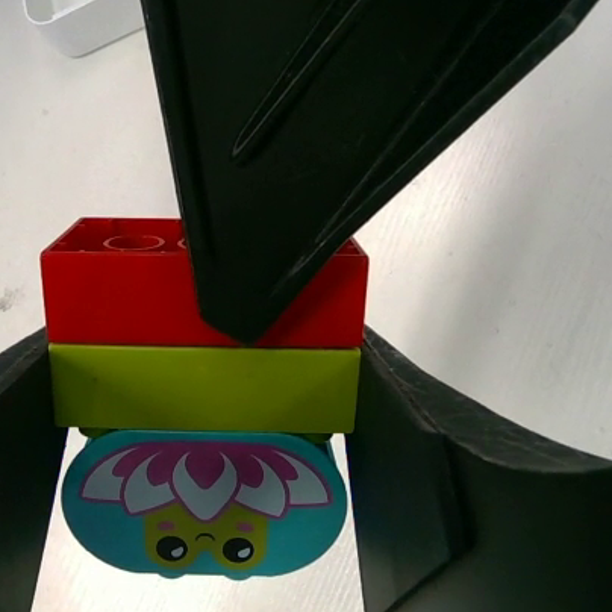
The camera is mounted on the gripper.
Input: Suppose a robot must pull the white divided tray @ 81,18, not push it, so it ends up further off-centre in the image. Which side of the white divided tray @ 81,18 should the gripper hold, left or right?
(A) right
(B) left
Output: B
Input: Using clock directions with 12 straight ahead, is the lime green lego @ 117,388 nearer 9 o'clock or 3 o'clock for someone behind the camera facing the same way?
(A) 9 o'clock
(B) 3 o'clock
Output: A
